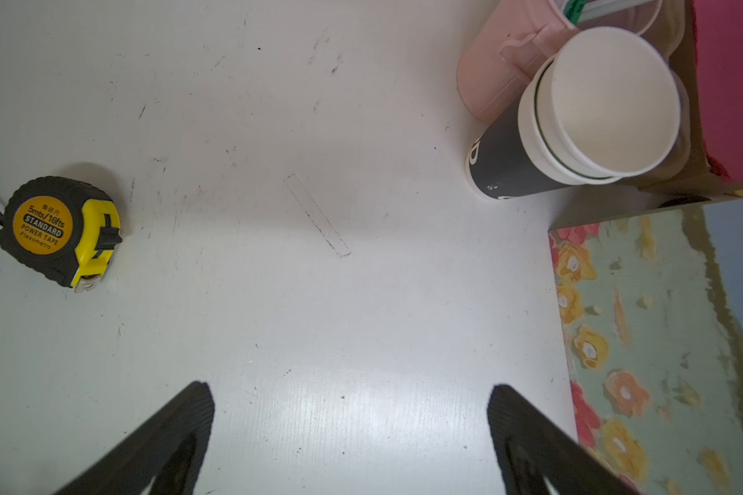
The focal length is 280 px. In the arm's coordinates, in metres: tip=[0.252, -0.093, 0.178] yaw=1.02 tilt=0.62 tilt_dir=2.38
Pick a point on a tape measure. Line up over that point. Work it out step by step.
Tape measure: pixel (58, 233)
Where the gripper would land: (321, 326)
Offset right in the picture ≈ -0.199 m
Offset up in the picture ≈ 0.073 m
Picture right, in the arm's axes = (cos(yaw), sin(yaw)) = (cos(1.02), sin(1.02)) = (0.523, 0.852)
Picture up, in the arm's axes = (-sin(yaw), cos(yaw)) = (-0.852, 0.523)
Move = offset right × picture right + offset up × picture up = -0.199 × (0.523, 0.852) + 0.073 × (-0.852, 0.523) = (-0.166, -0.131) m
New position = tip + move = (0.252, -0.093) + (-0.166, -0.131) = (0.086, -0.224) m
Distance to move = √((-0.166)² + (-0.131)²) = 0.211 m
Lined up to begin with (within 0.02 m)? 0.211 ≥ 0.02, so no
